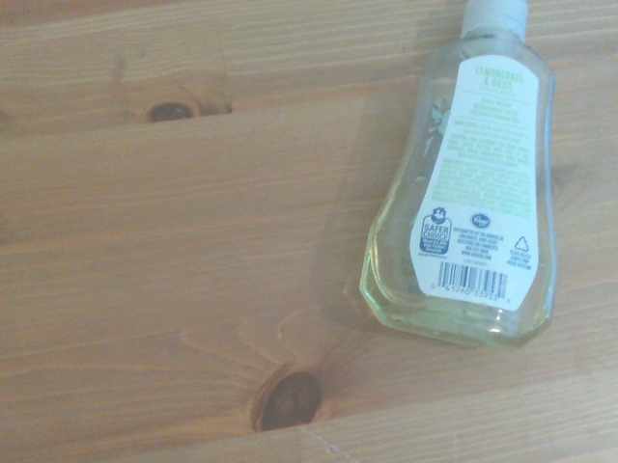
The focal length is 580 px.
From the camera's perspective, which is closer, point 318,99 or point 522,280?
point 522,280

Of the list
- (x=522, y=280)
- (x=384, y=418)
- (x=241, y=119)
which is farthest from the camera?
(x=241, y=119)

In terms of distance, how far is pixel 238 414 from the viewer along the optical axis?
0.238 metres

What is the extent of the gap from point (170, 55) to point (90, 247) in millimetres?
96

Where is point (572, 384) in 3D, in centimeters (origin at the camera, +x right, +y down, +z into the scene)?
(11.2, 6.2, 24.9)

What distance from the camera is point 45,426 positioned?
232mm

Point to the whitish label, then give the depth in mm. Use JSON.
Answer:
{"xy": [480, 198], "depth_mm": 225}

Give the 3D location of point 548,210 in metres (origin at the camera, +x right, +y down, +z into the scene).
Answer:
(0.096, -0.011, 0.232)

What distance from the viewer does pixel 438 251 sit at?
220 millimetres

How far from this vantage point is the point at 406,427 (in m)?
0.240

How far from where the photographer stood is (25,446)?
0.755ft

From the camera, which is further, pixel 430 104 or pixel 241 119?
pixel 241 119

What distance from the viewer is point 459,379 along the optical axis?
0.246 m

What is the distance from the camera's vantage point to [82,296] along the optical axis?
24.4 cm

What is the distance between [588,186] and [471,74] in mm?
82

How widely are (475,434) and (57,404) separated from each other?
16.9 cm

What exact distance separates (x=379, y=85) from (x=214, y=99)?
0.253ft

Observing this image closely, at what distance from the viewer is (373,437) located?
239 millimetres
